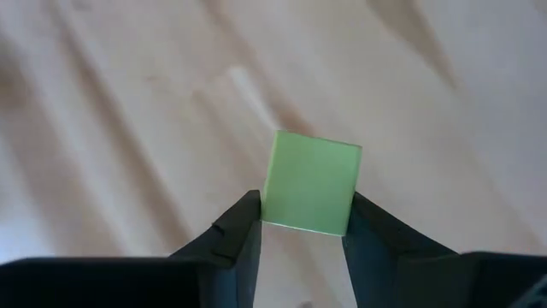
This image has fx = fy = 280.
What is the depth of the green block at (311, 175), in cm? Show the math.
Physical size ≈ 3.0 cm
Edges: (301, 228), (319, 138)
Size in pixels = sqrt((319 - 301)^2 + (228 - 138)^2) = 92 px
Depth = focal length * physical size / size in pixels = 280 * 3.0 / 92 = 9.1 cm
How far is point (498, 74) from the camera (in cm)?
17.3
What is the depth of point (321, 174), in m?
0.091
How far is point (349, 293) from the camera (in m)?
0.169
